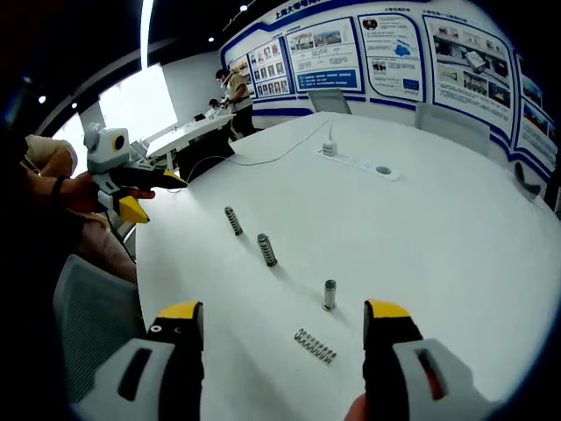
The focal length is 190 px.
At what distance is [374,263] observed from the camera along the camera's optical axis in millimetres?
230

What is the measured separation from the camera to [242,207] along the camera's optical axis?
388mm

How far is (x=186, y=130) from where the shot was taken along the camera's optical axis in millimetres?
2032

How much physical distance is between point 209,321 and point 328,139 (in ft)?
2.150

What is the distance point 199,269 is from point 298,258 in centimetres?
16.5

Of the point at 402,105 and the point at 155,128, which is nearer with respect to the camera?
the point at 402,105

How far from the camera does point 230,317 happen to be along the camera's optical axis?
0.207 m

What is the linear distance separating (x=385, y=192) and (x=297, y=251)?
0.225 m

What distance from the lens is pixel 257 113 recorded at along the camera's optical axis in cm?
350.2

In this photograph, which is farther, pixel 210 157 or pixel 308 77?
pixel 308 77

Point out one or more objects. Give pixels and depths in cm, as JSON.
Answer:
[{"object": "loose spring", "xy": [315, 346], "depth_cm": 16.1}]

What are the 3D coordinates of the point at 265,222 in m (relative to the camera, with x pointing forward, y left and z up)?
(0.339, 0.035, -0.010)

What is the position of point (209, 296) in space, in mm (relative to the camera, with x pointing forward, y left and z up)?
(234, 108, -116)

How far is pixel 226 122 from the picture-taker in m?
1.897

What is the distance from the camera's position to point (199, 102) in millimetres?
3466

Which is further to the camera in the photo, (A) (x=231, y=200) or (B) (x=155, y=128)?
(B) (x=155, y=128)

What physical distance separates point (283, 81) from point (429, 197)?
3086 mm

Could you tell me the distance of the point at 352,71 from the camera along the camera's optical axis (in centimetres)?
157.0
